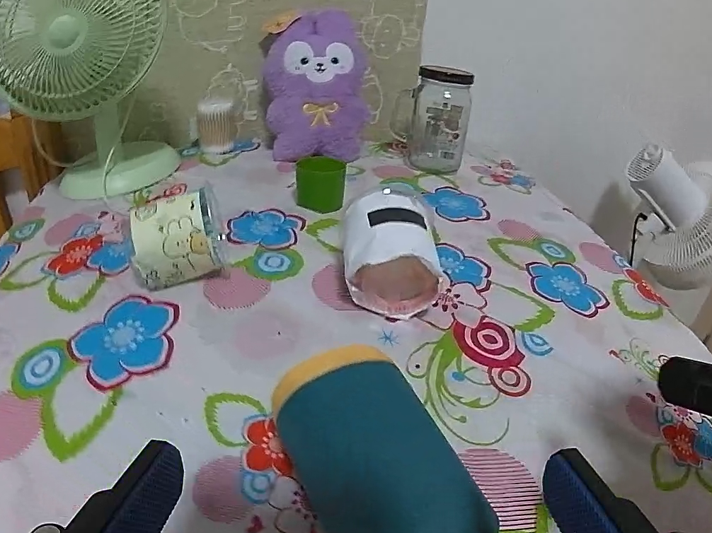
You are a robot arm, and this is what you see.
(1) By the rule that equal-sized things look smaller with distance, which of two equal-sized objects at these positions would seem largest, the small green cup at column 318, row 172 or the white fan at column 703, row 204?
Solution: the small green cup
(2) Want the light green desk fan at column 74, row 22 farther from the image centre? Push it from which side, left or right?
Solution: right
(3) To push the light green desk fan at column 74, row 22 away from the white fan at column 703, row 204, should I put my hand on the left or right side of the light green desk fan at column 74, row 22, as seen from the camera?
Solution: right
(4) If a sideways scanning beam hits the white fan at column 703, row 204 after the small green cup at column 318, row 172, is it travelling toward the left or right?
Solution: right
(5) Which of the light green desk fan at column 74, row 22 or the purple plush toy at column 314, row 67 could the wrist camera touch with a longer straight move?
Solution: the purple plush toy
